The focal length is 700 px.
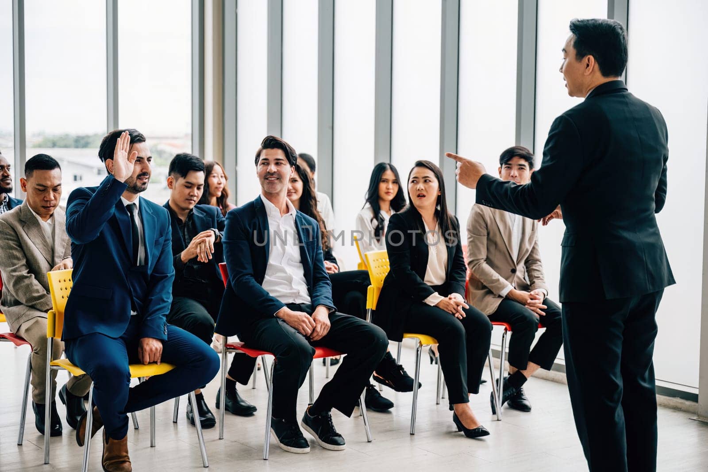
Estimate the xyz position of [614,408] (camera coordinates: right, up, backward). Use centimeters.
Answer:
(83, -55, -223)

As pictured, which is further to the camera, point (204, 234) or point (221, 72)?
point (221, 72)

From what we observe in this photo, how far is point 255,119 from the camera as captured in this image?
793 centimetres

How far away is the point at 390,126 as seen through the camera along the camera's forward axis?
6.27 meters

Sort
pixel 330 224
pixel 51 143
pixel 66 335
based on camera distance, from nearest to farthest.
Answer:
1. pixel 66 335
2. pixel 330 224
3. pixel 51 143

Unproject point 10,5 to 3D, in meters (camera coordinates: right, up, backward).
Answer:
(-3.41, 2.28, -6.96)

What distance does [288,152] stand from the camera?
3.78m

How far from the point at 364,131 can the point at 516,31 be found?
1880 millimetres

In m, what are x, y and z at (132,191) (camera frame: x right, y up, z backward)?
(-1.01, 0.20, -3.19)

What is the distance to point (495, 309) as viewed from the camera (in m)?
4.10

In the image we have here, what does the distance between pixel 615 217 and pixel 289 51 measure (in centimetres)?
577

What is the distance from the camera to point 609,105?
224 centimetres

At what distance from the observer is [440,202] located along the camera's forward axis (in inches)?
163

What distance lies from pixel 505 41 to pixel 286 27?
3065 millimetres

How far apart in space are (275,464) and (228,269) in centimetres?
97

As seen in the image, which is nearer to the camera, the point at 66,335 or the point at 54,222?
the point at 66,335

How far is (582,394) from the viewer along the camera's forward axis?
2.27 metres

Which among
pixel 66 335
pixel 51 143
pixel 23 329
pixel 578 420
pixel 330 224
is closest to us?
pixel 578 420

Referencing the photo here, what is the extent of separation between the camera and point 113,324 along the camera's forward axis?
2.99 metres

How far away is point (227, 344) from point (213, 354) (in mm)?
415

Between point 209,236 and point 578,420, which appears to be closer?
point 578,420

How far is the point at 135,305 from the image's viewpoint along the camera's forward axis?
3.12m

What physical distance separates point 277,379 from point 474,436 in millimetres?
1070
